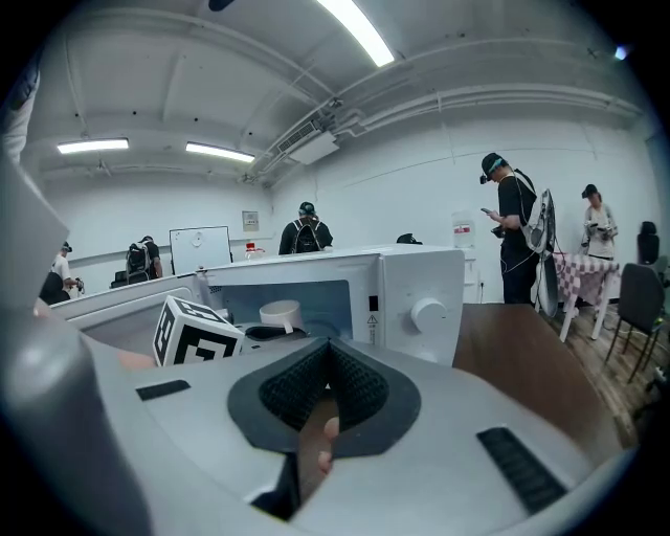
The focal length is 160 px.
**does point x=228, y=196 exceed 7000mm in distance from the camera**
No.

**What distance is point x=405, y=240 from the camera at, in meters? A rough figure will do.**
1.74m from the camera.

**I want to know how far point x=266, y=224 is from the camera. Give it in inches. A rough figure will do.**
The depth is 158in.

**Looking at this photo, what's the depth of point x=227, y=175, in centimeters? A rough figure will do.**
Point x=227, y=175 sits about 307cm away.

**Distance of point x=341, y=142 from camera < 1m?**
No.

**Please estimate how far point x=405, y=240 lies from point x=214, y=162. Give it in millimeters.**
About 3982mm.

